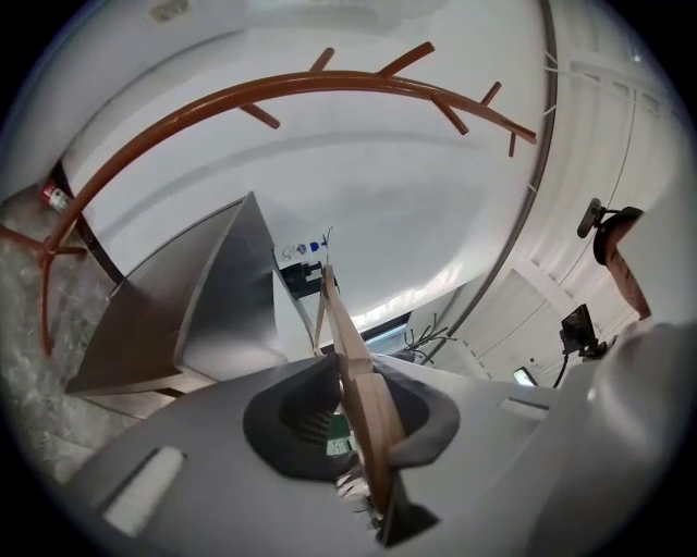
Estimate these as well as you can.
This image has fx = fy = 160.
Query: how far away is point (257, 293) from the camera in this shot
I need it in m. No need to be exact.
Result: 0.26
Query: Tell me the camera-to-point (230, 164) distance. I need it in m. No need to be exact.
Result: 0.34
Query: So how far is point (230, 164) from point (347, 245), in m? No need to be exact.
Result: 0.48
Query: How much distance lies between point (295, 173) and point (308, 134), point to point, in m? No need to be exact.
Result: 0.12
